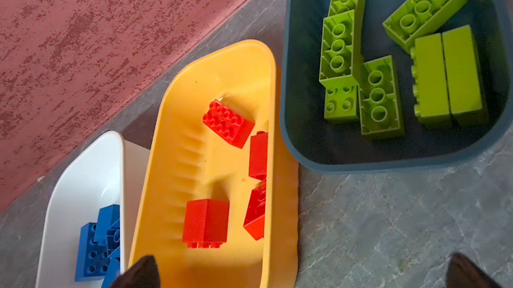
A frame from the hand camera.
distance camera to the lime green brick at 468,110: 7.9 inches
